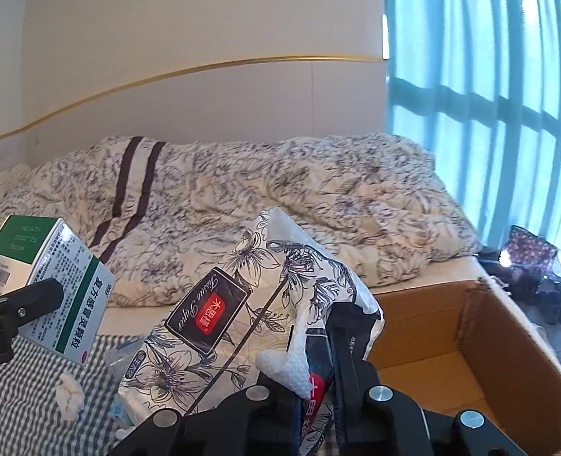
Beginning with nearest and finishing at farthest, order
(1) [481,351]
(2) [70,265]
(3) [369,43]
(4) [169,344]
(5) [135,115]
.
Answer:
(4) [169,344] → (2) [70,265] → (1) [481,351] → (3) [369,43] → (5) [135,115]

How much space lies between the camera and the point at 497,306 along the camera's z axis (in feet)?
0.98

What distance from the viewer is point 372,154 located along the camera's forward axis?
2.630ft

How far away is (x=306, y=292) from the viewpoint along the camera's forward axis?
0.357ft

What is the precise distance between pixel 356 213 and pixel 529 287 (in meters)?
1.35

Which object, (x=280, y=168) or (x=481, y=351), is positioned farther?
(x=280, y=168)

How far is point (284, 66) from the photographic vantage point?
45.18 inches

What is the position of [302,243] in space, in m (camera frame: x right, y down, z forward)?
(0.009, 0.006, 0.125)

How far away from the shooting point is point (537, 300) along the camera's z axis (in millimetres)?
1176

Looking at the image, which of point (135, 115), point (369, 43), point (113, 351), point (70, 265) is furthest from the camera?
point (135, 115)

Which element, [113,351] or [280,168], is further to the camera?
[280,168]

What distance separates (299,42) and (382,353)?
47.70 inches

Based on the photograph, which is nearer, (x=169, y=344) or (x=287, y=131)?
(x=169, y=344)

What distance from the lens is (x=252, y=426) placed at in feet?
0.21

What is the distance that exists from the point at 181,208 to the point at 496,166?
156.1 cm

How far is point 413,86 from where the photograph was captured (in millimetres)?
1191

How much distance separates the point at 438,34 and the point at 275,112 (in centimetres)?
87.9

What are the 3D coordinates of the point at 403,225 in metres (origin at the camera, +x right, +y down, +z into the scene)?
(0.260, -0.008, 0.601)

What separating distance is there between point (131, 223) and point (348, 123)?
946mm

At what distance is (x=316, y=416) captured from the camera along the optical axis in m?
0.09

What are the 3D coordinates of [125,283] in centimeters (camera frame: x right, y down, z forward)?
(-36.9, 12.0, 63.2)

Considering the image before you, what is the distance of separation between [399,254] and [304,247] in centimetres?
50.2

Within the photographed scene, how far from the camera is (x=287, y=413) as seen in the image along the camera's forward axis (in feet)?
0.23
